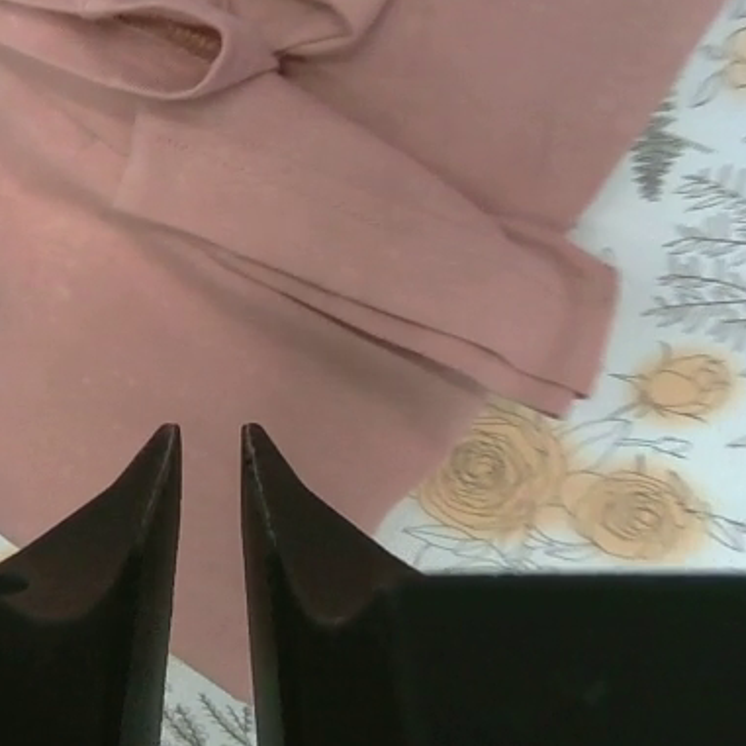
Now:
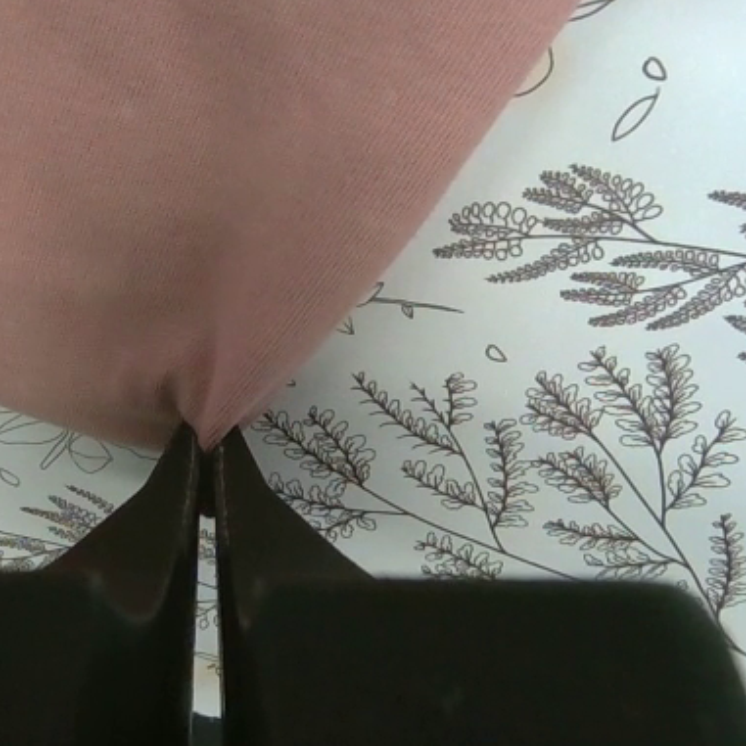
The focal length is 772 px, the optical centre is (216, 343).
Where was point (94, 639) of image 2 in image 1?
on the gripper
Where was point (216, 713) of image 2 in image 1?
on the gripper
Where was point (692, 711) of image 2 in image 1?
on the gripper
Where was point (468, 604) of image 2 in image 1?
on the gripper
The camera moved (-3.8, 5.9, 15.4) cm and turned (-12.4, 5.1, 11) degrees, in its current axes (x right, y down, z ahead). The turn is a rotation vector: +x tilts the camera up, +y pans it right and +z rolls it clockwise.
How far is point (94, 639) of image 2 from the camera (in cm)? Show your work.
Match in image 1: it moves with the camera, so can't triangulate
Estimated depth ≈ 3.9 cm
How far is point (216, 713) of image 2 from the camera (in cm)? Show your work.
Match in image 1: it moves with the camera, so can't triangulate
Estimated depth ≈ 5.5 cm
